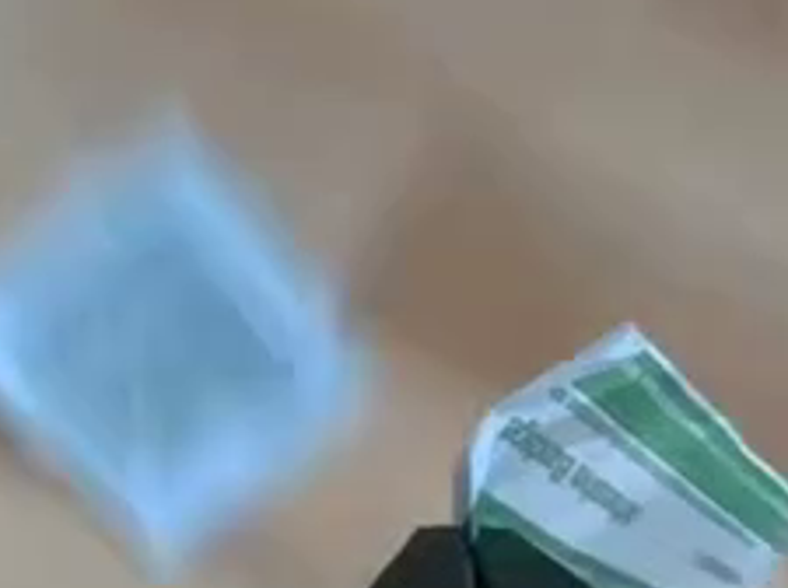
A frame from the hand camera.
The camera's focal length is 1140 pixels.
Q: For the thin white packet @ (145, 334), is its width over 10 centimetres? Answer yes or no.
A: no
